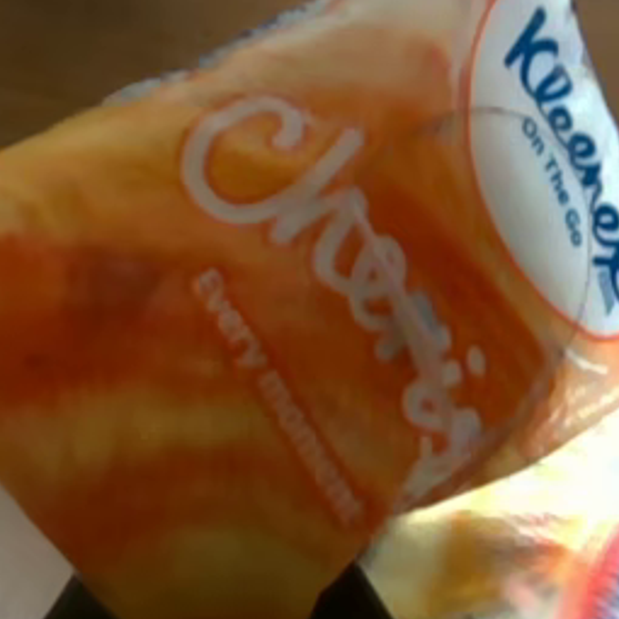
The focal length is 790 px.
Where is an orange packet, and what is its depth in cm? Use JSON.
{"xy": [287, 294], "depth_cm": 6.6}
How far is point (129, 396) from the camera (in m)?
0.064
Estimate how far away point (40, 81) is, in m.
0.222
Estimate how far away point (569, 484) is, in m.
0.227
